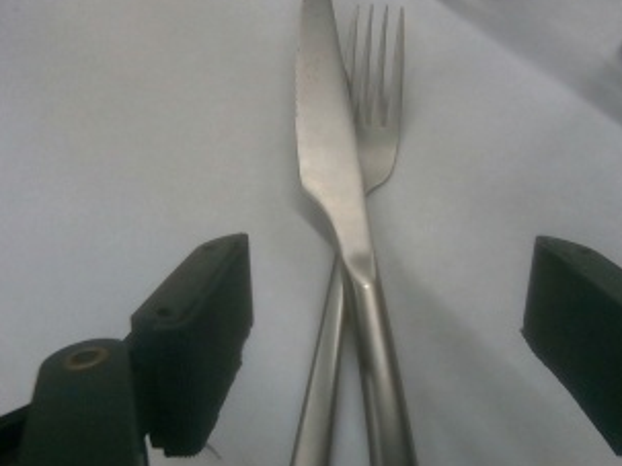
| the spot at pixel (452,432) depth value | 0.129 metres |
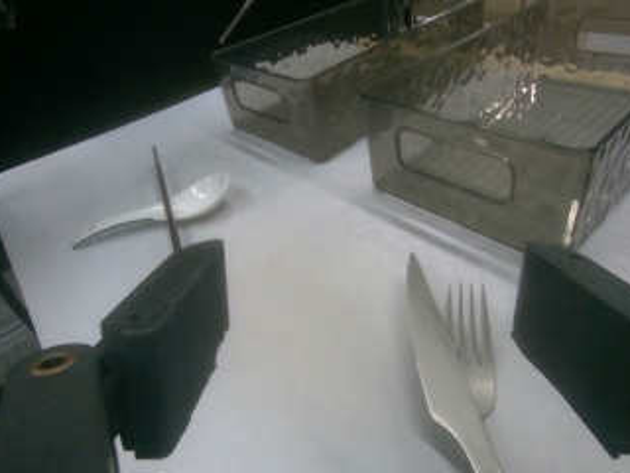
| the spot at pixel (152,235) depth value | 0.338 metres |
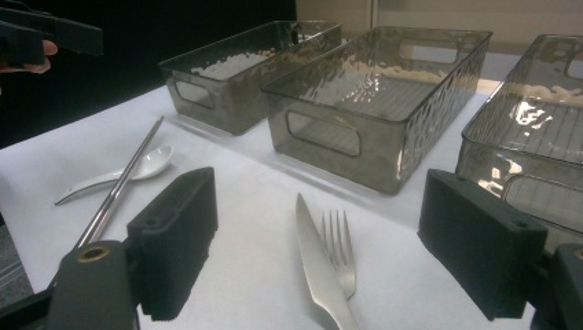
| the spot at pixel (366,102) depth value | 0.413 metres |
